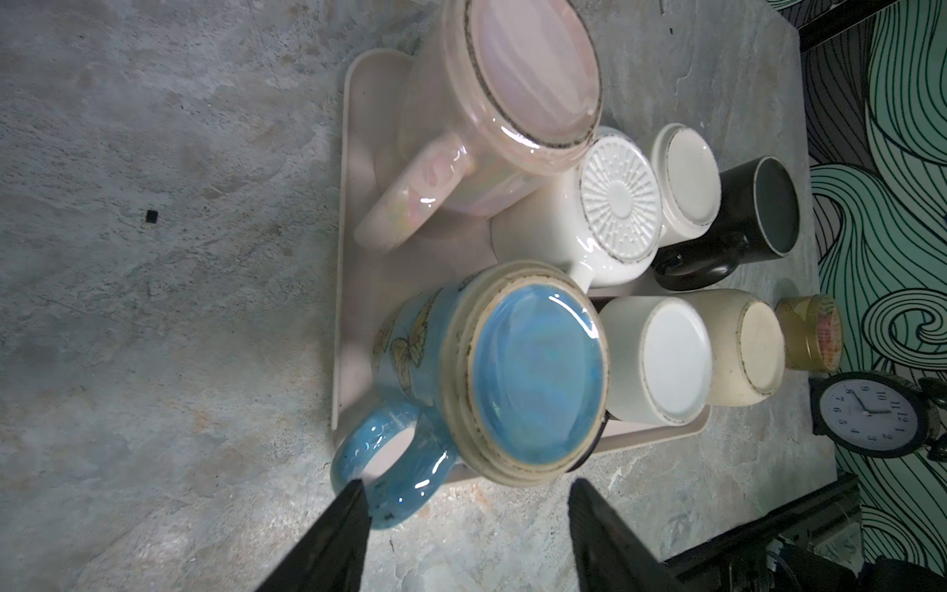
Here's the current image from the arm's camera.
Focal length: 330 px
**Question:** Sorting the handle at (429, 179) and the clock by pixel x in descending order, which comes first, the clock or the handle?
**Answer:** the clock

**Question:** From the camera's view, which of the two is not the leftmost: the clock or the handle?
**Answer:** the clock

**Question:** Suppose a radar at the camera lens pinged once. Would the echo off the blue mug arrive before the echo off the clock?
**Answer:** yes

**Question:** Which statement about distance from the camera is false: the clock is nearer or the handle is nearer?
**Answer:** the clock is nearer

